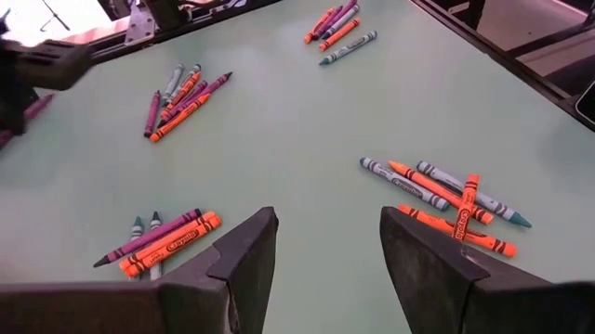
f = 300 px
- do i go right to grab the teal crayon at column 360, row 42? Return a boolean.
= True
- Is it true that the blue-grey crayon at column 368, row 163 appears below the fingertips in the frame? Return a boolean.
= False
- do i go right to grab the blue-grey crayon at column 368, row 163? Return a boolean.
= True
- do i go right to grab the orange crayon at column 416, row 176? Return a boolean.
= True
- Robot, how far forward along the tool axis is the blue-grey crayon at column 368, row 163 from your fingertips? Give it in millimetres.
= 167
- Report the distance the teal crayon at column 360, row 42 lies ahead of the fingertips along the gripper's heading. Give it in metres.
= 0.345
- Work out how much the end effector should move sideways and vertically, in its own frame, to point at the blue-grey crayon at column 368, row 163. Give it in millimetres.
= 52 to the right and 35 down
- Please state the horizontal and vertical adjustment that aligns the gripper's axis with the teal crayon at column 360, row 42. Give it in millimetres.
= 70 to the right and 78 up
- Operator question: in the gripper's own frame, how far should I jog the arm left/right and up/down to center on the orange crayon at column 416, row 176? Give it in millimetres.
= 89 to the right and 40 down
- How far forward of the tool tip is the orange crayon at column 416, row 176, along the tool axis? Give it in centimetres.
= 14.6
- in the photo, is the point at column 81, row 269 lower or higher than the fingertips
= Lower
